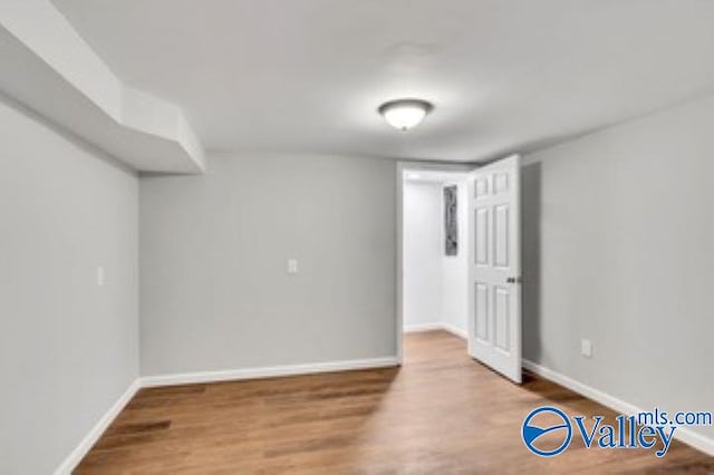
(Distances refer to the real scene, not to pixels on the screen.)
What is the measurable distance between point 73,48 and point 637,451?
11.9 feet

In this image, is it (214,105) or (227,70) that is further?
(214,105)

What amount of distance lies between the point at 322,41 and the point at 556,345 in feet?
10.7

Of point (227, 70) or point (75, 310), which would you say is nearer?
point (227, 70)

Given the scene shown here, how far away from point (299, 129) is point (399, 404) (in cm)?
229

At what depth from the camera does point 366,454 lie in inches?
91.9

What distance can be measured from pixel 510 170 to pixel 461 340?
2.50 metres

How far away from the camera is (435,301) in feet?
19.0

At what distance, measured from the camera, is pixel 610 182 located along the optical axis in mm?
2947

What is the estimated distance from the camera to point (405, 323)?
5617 mm

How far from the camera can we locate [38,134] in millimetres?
1908

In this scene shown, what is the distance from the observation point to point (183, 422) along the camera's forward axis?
2.78m

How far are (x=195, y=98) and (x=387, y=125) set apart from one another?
4.32 feet

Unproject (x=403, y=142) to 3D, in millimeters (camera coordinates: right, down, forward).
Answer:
(406, -837, 3383)

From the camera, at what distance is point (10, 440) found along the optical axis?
169 centimetres

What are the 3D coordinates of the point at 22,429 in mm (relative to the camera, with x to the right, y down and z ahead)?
(-1536, 885, 1773)

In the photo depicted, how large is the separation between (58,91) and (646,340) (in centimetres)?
369

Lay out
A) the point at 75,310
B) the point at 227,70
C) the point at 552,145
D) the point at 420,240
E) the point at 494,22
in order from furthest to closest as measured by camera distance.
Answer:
the point at 420,240 → the point at 552,145 → the point at 75,310 → the point at 227,70 → the point at 494,22

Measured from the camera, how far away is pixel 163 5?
137 cm

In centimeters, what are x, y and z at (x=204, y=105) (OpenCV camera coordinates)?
(-95, -83, 242)

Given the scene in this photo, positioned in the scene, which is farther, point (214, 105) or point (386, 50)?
point (214, 105)

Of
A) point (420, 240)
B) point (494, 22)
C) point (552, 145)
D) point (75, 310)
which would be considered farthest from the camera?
point (420, 240)

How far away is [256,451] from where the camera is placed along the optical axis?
2.39m
